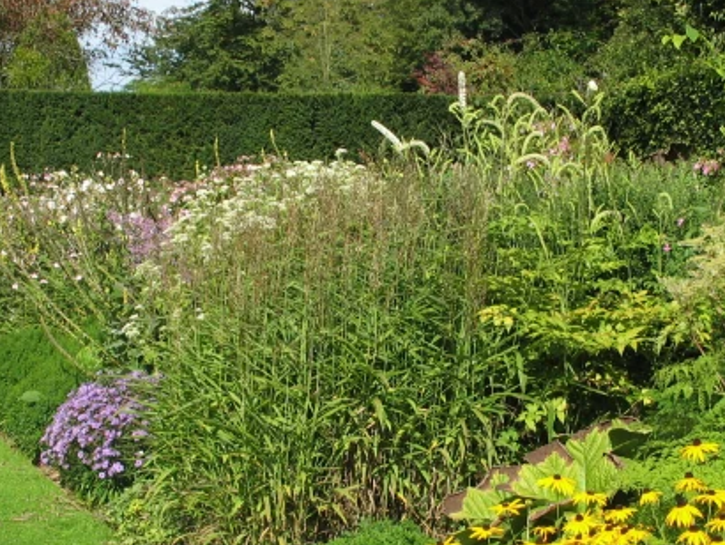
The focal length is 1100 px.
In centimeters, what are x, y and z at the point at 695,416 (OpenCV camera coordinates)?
(128, 55, 414)

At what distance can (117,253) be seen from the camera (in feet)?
26.4

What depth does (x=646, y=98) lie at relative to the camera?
9.97 m

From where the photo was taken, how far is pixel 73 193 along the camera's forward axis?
9158mm

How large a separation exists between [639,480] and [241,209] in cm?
334

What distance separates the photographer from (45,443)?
6.72 metres

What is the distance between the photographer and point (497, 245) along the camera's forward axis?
18.3 ft

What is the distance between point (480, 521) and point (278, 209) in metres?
2.48

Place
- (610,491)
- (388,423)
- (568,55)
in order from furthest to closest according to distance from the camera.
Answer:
(568,55) → (388,423) → (610,491)

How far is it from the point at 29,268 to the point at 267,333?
16.8 feet

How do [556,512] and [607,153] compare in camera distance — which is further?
[607,153]

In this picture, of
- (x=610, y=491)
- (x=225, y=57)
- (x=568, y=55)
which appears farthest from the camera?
(x=225, y=57)

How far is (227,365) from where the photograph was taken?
4.84m

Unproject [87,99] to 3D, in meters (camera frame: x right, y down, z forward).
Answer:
(-3.79, -2.37, 15.46)

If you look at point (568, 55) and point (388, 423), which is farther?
point (568, 55)

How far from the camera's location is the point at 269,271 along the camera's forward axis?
5032mm

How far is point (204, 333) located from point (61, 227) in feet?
12.4

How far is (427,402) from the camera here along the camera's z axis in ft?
15.8

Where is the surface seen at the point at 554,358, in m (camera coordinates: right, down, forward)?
(0.90, 0.40, 5.09)

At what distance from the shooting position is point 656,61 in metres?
20.7

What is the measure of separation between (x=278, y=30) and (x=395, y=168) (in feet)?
99.0

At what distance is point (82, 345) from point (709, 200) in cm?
414

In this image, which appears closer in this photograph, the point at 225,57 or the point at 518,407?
the point at 518,407
